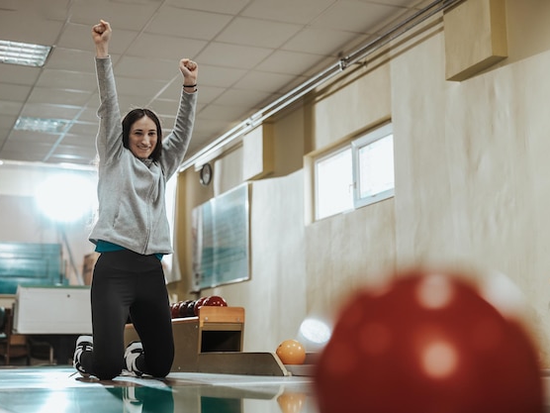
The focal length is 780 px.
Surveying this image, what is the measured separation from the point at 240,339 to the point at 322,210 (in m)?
2.68

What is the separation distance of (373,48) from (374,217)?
1425 mm

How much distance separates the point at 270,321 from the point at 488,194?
3.66 m

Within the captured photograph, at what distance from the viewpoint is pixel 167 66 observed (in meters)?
7.47

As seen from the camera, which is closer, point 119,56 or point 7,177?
point 119,56

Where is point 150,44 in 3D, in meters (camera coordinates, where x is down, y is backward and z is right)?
(-1.44, -6.88, -1.10)

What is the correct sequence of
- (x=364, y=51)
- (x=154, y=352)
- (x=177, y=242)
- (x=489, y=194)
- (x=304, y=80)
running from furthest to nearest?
(x=177, y=242)
(x=304, y=80)
(x=364, y=51)
(x=489, y=194)
(x=154, y=352)

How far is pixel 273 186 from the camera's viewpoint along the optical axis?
8.45m

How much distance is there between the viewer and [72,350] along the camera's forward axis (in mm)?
10167

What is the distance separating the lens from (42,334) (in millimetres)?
9336

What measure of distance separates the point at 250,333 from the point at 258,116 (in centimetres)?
243

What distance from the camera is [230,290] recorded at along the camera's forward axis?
927 cm

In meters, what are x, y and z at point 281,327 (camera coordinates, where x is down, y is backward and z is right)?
(1.24, -8.01, 0.07)

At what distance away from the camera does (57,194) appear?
457 inches

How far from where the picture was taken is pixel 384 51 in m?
6.53

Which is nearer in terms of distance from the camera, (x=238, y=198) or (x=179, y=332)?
(x=179, y=332)

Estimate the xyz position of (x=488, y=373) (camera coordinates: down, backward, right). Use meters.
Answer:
(0.19, -0.90, 0.25)

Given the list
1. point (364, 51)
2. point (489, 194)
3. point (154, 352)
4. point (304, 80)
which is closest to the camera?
point (154, 352)

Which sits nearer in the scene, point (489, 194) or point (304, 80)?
point (489, 194)

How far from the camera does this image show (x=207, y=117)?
359 inches

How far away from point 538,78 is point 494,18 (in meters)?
0.58

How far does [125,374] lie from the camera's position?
4243mm

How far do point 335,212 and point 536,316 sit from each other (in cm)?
299
